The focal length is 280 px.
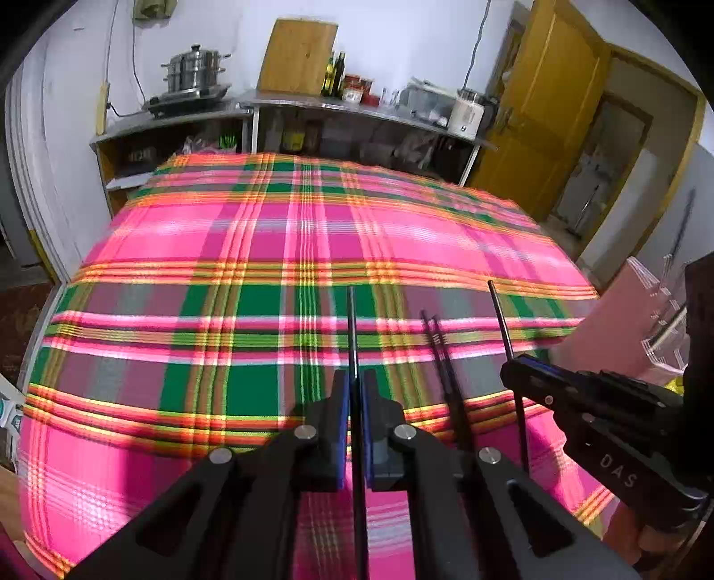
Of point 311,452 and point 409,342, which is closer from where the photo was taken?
point 311,452

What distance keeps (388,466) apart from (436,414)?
0.402 ft

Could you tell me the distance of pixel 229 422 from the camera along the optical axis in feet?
0.476

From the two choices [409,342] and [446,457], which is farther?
[409,342]

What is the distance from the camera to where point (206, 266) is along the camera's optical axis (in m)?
0.220

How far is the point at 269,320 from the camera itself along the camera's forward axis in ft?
0.650

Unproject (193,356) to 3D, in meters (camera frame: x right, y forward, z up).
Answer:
(-0.111, 0.166, -0.035)

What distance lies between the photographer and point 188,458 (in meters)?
0.122

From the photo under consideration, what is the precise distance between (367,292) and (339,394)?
0.462 ft

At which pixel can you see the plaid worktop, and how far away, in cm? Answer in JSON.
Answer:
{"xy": [223, 250], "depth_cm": 23.6}

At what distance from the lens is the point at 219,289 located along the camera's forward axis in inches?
8.17

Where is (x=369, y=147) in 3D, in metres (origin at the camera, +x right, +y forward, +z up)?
(0.090, 1.281, 0.846)

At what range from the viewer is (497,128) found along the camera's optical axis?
1.045 meters

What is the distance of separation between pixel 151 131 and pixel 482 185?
5.567ft

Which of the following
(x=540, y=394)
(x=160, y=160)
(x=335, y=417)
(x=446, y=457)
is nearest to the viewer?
(x=446, y=457)

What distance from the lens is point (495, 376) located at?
0.673 feet

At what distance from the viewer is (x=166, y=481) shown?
10.8 centimetres

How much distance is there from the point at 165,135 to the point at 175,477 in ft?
4.228
